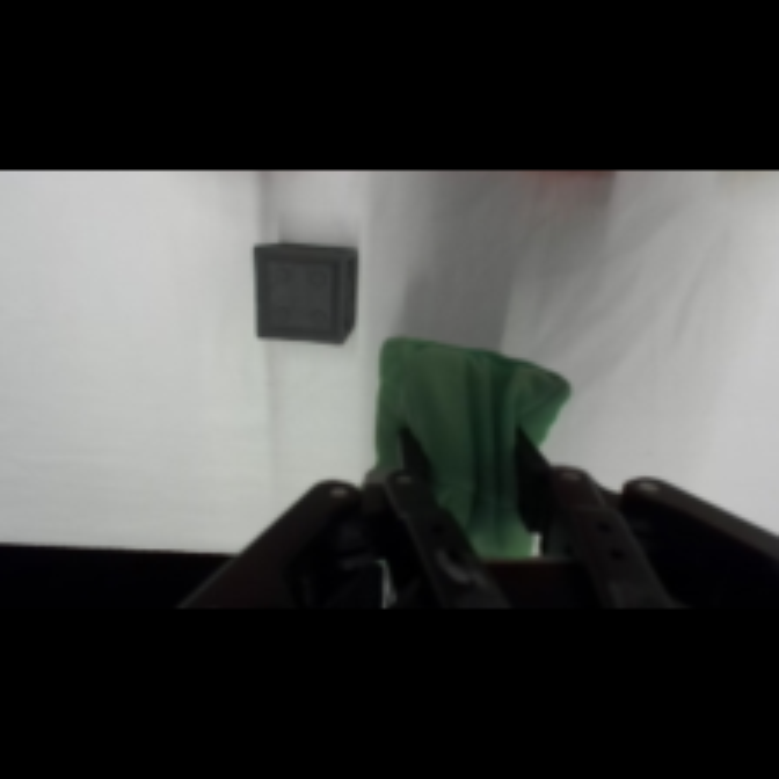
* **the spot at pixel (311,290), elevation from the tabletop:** 4.7 centimeters.
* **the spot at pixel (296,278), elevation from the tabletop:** 4.7 centimeters.
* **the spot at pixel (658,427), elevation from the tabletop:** 0.0 centimeters.
